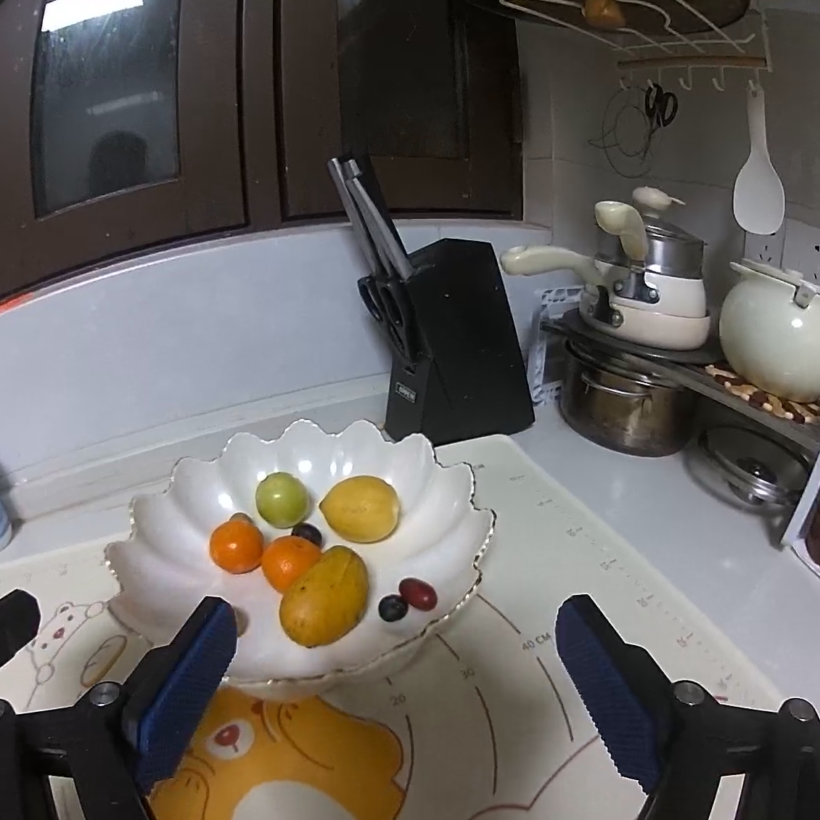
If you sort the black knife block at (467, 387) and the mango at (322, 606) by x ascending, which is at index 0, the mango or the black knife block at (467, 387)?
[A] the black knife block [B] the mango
B
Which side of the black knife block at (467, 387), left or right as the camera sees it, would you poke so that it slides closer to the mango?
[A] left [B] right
B
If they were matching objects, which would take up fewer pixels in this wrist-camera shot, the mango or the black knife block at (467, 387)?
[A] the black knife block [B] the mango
A
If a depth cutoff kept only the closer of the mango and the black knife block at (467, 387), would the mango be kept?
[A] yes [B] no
A
